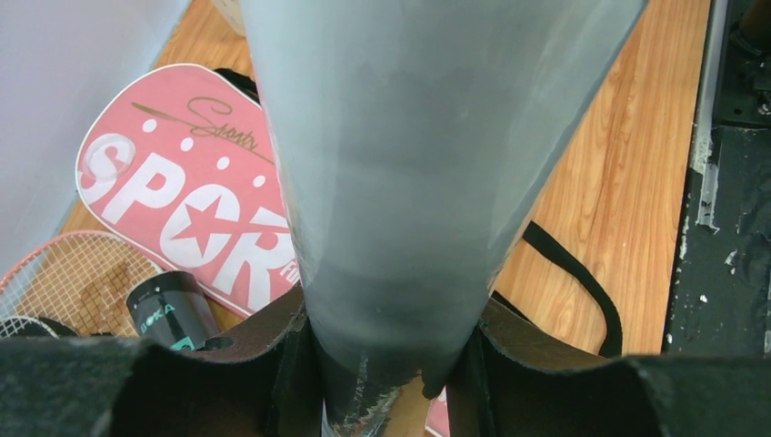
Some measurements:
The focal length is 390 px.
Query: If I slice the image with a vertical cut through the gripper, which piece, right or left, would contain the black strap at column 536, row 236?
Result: right
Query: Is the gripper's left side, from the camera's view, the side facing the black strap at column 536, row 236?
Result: no
